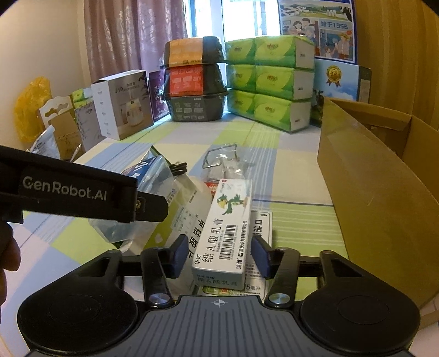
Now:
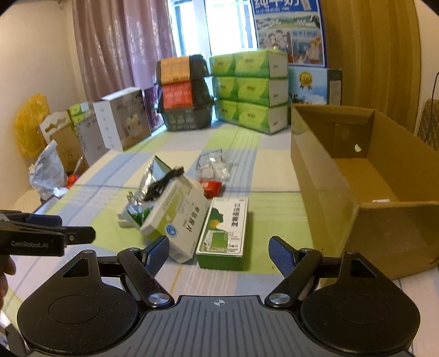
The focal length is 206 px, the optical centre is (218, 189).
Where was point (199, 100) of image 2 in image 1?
[211, 87]
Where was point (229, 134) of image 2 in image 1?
[243, 128]
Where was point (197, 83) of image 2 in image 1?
[209, 68]
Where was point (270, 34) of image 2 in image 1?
[295, 22]
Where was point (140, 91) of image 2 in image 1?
[144, 73]
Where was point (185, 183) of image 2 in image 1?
[187, 185]
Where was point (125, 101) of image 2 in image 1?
[126, 83]
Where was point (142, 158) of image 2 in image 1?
[140, 150]
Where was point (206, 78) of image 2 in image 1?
[220, 64]
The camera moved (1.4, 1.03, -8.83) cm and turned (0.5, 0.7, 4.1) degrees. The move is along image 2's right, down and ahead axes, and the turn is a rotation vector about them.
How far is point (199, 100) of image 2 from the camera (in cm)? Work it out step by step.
Match in image 1: (211, 87)
Lens distortion: too large to triangulate
Estimated depth ≈ 62.2 cm
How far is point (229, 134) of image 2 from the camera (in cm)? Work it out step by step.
Match in image 1: (243, 128)
Lens distortion: small
With the camera's turn undone = (243, 128) rotated by (-0.5, -0.7, -4.1) degrees = (236, 128)
Shift in x = 236 − 229 = 7 px, too small to triangulate
Estimated depth ≈ 61.4 cm
